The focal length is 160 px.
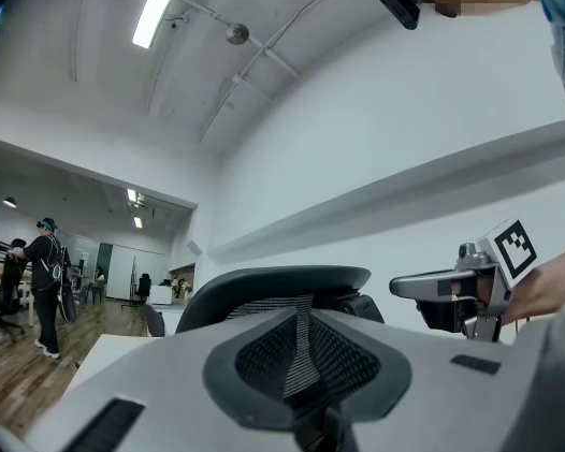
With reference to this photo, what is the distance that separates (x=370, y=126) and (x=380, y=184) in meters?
0.317

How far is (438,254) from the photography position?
16.53 inches

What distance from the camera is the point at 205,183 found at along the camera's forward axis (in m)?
2.269

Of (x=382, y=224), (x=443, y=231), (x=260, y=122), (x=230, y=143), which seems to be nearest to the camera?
(x=443, y=231)

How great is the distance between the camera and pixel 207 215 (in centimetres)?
215.4

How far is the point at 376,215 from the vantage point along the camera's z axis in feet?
2.125

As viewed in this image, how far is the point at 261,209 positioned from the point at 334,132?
0.666m

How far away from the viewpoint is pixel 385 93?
1.939ft

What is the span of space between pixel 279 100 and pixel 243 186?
1041 mm

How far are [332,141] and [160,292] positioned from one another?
2.664 metres

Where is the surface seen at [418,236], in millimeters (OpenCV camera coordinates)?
(515, 38, 491)

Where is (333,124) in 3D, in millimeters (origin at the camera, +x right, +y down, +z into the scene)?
(276, -585, 806)

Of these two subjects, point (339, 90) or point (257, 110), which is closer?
point (339, 90)

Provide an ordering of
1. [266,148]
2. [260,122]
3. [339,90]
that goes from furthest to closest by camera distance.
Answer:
[260,122], [266,148], [339,90]

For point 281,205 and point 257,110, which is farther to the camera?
point 257,110

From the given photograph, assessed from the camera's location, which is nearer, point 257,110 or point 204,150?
point 257,110

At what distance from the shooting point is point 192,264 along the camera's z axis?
2830mm

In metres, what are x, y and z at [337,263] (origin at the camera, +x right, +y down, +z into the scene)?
(0.264, 0.182, 0.735)

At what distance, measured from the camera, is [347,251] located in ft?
2.341

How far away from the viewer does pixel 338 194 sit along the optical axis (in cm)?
65.3

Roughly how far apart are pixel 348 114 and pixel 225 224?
1384 millimetres

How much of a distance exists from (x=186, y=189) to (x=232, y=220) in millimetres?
1150

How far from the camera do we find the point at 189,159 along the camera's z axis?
218.3cm
